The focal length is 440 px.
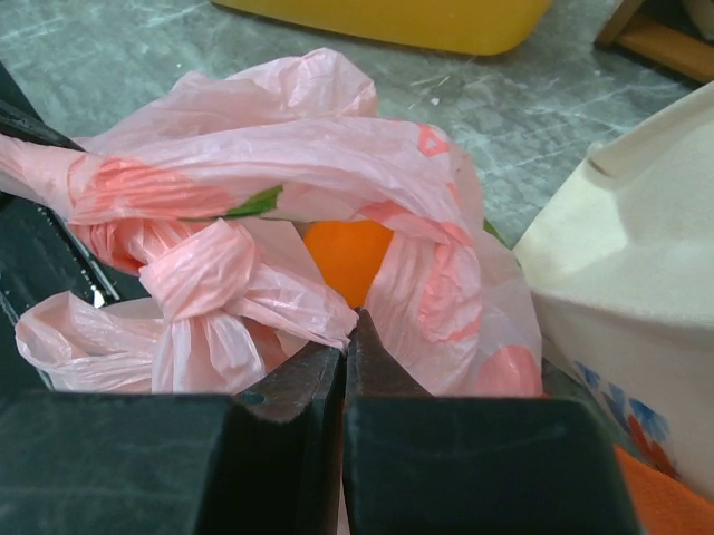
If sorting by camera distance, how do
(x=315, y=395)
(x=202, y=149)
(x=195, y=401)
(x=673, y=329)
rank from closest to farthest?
(x=195, y=401) < (x=315, y=395) < (x=202, y=149) < (x=673, y=329)

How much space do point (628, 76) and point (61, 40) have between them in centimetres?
45.5

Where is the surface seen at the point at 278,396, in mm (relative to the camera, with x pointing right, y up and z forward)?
(-15, -23, 77)

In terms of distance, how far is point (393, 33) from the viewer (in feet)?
1.037

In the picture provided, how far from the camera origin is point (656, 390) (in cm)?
15.7

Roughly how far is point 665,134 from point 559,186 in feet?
0.308

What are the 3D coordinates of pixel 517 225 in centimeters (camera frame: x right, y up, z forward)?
(10.9, 2.8, 31.5)

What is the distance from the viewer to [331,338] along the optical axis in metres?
0.110

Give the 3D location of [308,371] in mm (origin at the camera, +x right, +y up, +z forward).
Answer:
(-12, -22, 91)

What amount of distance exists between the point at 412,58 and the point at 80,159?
0.290 metres

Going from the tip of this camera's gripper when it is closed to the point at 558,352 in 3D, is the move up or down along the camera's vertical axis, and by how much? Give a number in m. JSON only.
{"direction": "down", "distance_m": 0.036}

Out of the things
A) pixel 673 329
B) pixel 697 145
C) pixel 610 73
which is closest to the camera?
pixel 673 329

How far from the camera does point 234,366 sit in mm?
101

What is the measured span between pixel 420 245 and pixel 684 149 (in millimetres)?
163

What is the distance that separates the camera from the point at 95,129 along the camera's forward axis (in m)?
0.353

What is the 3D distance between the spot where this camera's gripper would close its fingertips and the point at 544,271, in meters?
0.186

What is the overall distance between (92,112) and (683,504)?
440 millimetres

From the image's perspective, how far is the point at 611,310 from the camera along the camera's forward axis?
0.149 metres

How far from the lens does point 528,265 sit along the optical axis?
11.79 inches

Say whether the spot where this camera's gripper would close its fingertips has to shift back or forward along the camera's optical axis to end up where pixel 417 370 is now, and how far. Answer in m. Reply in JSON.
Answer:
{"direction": "back", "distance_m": 0.019}

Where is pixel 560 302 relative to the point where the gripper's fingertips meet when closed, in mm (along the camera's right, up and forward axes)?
(92, 2, 44)

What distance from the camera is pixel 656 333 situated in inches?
5.19

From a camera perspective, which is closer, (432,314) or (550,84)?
(432,314)

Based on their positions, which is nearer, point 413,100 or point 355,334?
point 355,334

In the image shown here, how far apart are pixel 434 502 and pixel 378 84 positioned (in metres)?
0.343

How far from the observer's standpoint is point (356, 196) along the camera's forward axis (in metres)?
0.113

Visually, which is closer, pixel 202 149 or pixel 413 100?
pixel 202 149
